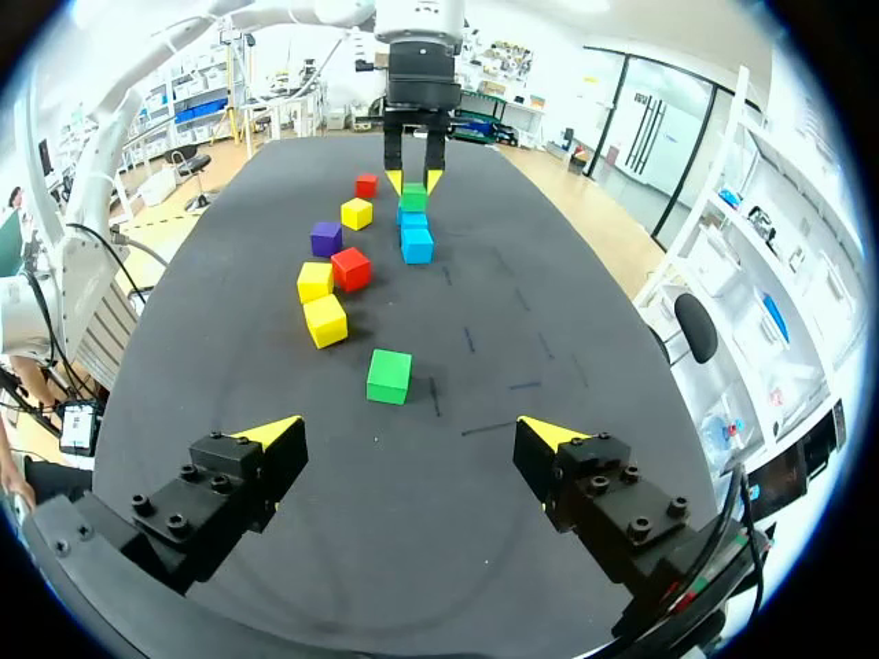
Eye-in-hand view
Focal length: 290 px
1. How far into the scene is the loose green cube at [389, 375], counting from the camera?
207 millimeters
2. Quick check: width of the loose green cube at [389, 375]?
30 millimeters
